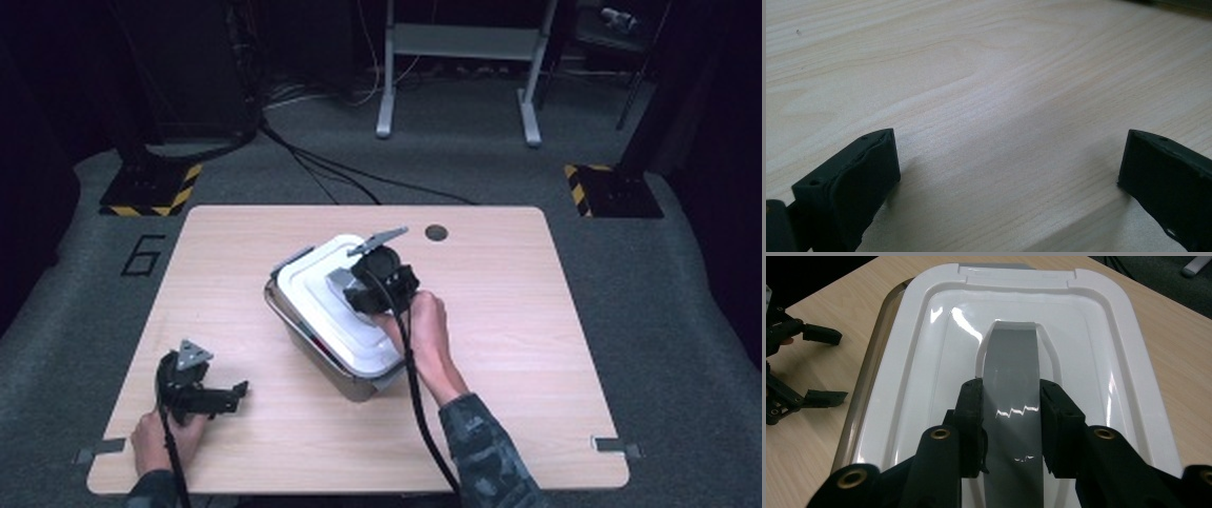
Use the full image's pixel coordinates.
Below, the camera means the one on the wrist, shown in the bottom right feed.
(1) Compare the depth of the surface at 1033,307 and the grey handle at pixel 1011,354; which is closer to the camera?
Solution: The grey handle at pixel 1011,354 is closer to the camera.
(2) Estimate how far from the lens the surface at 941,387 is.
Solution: It's roughly 7.4 inches from the lens.
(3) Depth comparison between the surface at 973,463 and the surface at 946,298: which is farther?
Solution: It would be the surface at 946,298.
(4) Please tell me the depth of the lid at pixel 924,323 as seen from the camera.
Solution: Maybe 8.2 inches.
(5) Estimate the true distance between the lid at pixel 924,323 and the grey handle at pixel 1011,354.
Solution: Looks like 4.9 inches.
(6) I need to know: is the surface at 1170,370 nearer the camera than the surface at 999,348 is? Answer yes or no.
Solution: No
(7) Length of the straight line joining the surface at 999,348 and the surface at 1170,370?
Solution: It comes to 11.7 inches.
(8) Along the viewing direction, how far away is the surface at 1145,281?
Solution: About 49.4 inches from the camera.
